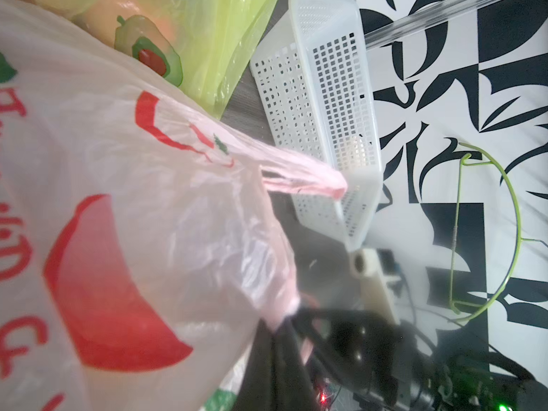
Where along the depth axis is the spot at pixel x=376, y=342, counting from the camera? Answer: Roughly 22.4 centimeters.
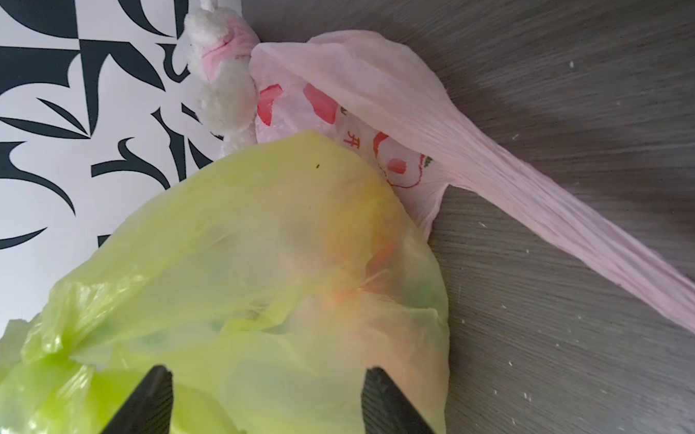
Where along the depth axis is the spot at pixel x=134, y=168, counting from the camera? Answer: Roughly 56.7 centimeters.
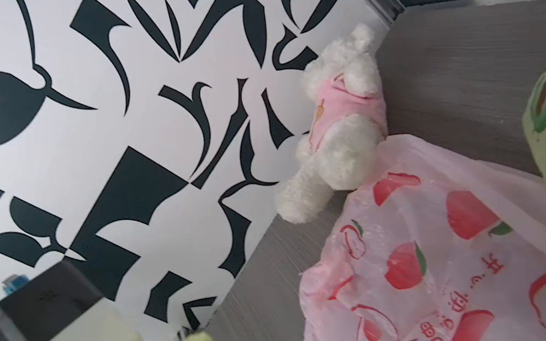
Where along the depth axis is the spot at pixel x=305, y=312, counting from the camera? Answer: Roughly 50.7 centimeters.
